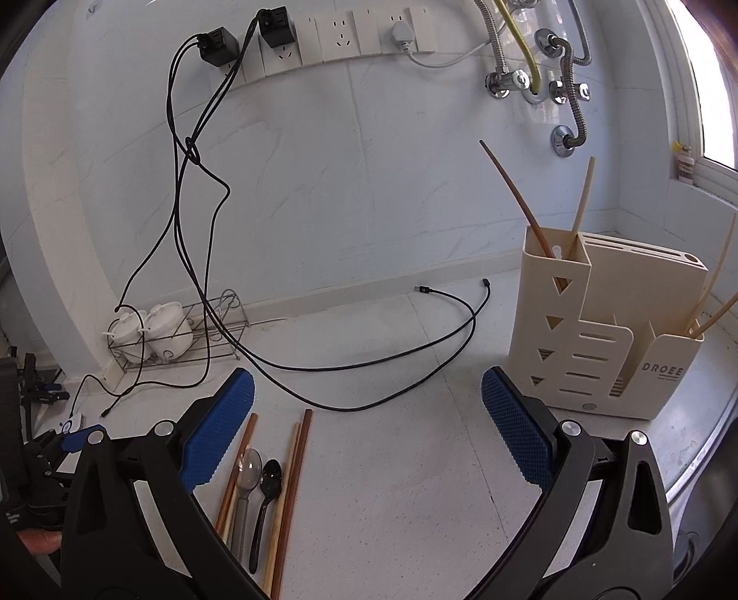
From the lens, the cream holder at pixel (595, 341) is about 18 cm away.
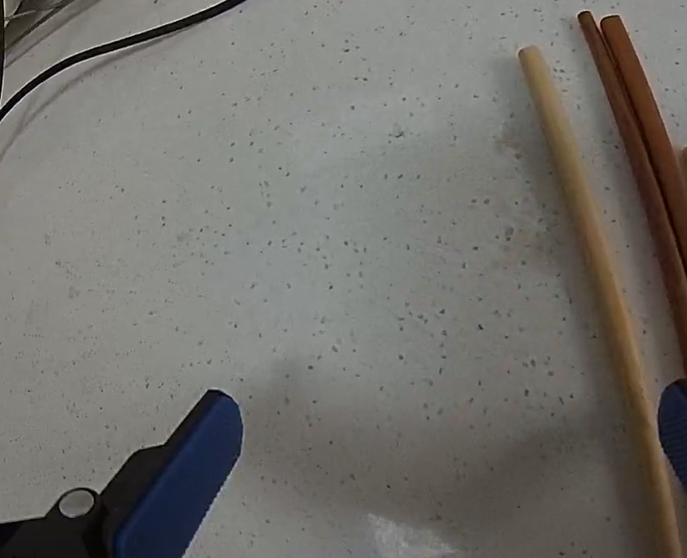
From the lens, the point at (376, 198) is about 15 cm away.
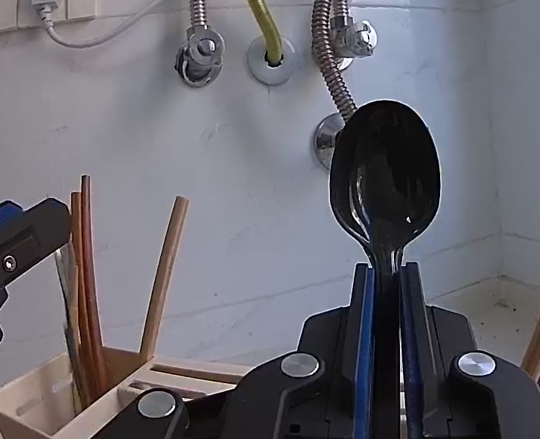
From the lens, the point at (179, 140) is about 44 cm away.
